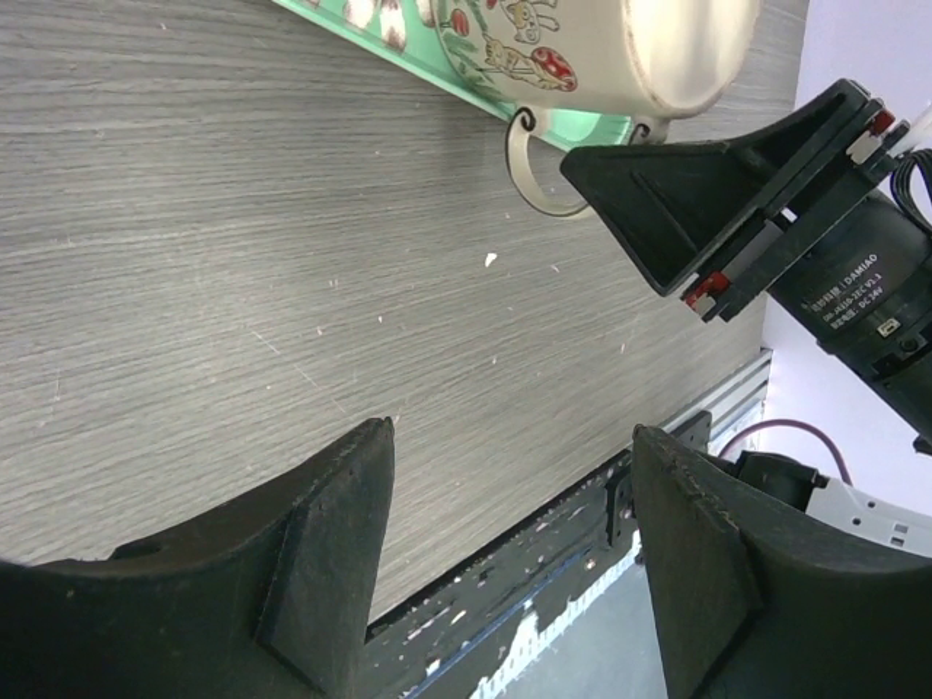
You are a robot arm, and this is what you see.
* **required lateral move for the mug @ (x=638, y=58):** right
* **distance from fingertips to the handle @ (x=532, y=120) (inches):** 8.5
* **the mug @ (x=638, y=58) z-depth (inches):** 9.5
